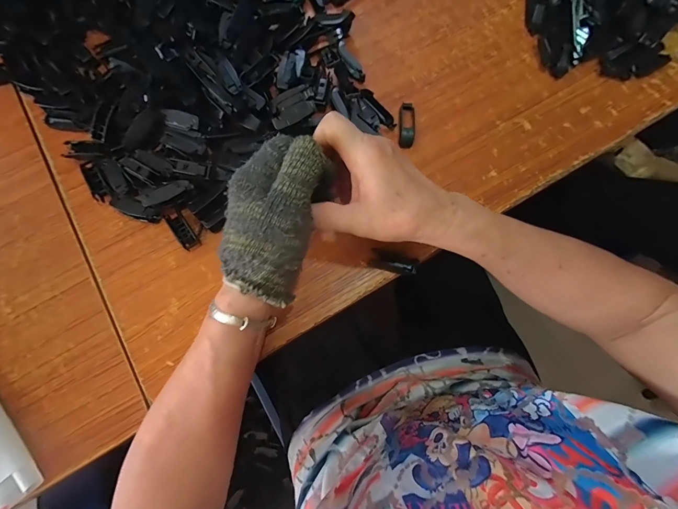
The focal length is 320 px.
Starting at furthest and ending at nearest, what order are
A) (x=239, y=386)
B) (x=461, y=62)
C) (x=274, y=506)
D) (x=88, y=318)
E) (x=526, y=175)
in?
(x=274, y=506) > (x=461, y=62) > (x=526, y=175) > (x=88, y=318) > (x=239, y=386)

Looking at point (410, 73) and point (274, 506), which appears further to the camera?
point (274, 506)

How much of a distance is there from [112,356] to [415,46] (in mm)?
488

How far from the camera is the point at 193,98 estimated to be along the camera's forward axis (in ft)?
1.108

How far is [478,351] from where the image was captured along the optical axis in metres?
0.481

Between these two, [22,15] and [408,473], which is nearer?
[408,473]

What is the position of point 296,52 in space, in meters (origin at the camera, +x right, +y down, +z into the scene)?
(-0.051, -0.240, 0.384)

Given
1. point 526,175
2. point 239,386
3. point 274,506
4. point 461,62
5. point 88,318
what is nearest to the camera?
point 239,386

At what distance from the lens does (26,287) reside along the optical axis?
328 mm

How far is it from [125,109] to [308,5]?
0.875ft

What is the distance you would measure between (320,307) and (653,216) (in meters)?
0.624

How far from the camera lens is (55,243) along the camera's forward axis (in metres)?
0.338

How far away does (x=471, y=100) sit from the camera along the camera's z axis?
386 mm

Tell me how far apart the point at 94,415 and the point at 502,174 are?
48.0 cm

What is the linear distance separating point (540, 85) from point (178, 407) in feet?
1.664

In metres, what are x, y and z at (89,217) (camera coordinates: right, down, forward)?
(-0.267, -0.040, 0.344)

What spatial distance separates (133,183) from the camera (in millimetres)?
340

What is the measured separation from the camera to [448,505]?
233 mm

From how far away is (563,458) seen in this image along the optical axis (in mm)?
226

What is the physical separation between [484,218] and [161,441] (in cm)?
30.3

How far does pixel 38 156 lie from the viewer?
36.2 centimetres

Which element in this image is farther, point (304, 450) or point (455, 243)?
point (304, 450)

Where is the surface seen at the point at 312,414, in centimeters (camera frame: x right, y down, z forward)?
(-3.5, 21.0, 42.3)
